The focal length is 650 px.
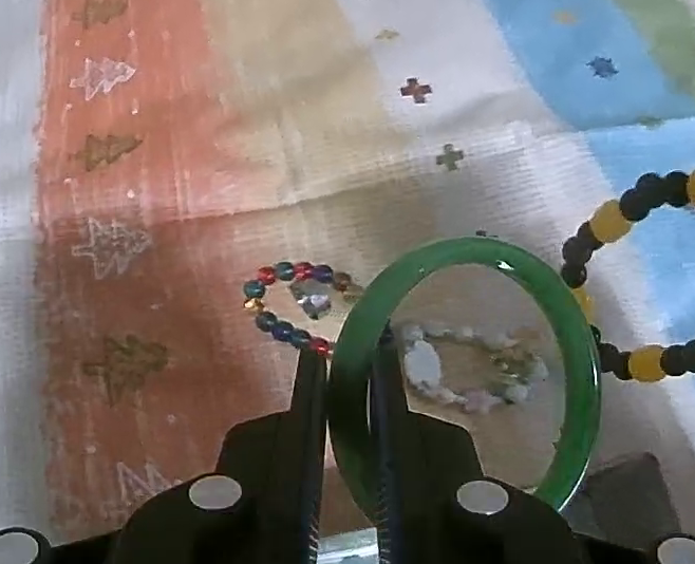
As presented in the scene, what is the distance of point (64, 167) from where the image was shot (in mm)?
334

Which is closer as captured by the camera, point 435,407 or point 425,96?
point 435,407

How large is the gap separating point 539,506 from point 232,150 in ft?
1.000

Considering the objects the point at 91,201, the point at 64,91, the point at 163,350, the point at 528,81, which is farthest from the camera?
the point at 528,81

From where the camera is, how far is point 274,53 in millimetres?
394

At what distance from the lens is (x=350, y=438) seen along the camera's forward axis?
120mm

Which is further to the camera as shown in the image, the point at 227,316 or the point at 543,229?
the point at 543,229

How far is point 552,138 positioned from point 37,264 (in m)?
0.298

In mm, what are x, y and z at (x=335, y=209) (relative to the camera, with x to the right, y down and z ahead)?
(-6, -38, 338)

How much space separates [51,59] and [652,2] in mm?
470

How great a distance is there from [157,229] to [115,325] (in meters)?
0.058

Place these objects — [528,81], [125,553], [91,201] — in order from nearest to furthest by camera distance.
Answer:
[125,553]
[91,201]
[528,81]

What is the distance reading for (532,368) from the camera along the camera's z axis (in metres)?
0.300

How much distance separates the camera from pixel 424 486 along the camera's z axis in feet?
0.283

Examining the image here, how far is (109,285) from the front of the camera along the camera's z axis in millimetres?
303

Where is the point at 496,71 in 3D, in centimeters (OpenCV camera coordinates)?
(9.8, -13.5, 39.8)

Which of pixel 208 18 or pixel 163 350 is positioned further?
pixel 208 18

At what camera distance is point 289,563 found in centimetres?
7.4

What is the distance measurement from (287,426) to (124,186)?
0.874 ft

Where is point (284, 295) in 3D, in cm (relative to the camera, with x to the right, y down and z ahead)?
(-3.0, 0.6, 31.2)

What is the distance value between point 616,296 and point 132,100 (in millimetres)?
298

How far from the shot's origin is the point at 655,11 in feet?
1.502

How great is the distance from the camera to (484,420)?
0.287 meters
